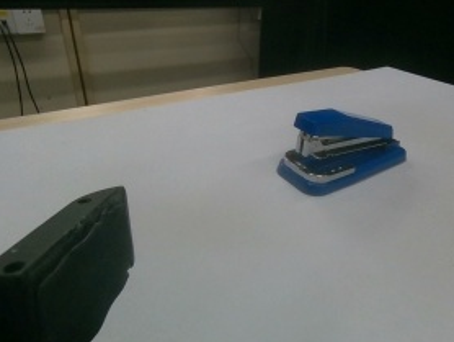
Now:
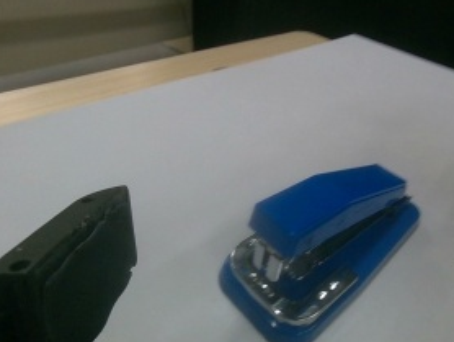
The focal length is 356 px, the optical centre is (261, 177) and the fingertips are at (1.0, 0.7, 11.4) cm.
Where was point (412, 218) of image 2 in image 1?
[399, 154]
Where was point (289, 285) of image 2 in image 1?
[311, 160]
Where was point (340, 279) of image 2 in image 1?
[344, 165]
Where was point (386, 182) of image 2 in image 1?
[377, 122]
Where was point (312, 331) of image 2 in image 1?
[325, 188]
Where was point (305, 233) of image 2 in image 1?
[321, 123]
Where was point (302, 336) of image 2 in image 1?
[319, 187]
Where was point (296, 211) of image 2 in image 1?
[317, 116]
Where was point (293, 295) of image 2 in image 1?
[312, 165]
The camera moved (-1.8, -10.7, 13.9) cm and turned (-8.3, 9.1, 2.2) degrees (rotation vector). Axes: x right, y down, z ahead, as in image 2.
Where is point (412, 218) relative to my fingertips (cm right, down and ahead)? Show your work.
Same point in image 1: (399, 154)
Lens distortion: small
Without the rotation = (399, 154) rotated by (8.3, -9.1, -2.2) degrees = (337, 99)
Shift in y = 99 - 218 = -119 px
Pixels from centre = 99 - 177 = -78 px
Depth = (focal length * move down - pixels from centre * move ahead) / shift = (356 * (-10.7) - (-78) * 13.9) / (-119) = (-3809.2 - (-1084.2)) / (-119) = -2725 / (-119) = 22.9 cm
Right of the camera = (x - centre x) * depth / focal length = (412 - 261) * 22.9 / 356 = 9.7 cm
Down from the camera = (y - centre y) * depth / focal length = (218 - 177) * 22.9 / 356 = 2.6 cm
From the fingertips = (right, down, depth) - fingertips = (9.7, 2.6, 22.9) - (1.0, 0.7, 11.4) = (8.7, 1.9, 11.5) cm
Would closing now pinch that exact spot? no
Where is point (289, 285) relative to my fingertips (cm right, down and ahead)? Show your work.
Same point in image 1: (311, 160)
Lens distortion: small
Without the rotation = (311, 160) rotated by (8.3, -9.1, -2.2) degrees = (253, 107)
Shift in y = 107 - 285 = -178 px
Pixels from centre = 107 - 177 = -70 px
Depth = (focal length * move down - pixels from centre * move ahead) / shift = (356 * (-10.7) - (-70) * 13.9) / (-178) = (-3809.2 - (-973)) / (-178) = -2836.2 / (-178) = 15.9 cm
Right of the camera = (x - centre x) * depth / focal length = (289 - 261) * 15.9 / 356 = 1.3 cm
Down from the camera = (y - centre y) * depth / focal length = (285 - 177) * 15.9 / 356 = 4.8 cm
From the fingertips = (right, down, depth) - fingertips = (1.3, 4.8, 15.9) - (1.0, 0.7, 11.4) = (0.3, 4.1, 4.5) cm
Would closing now pinch that exact spot? no
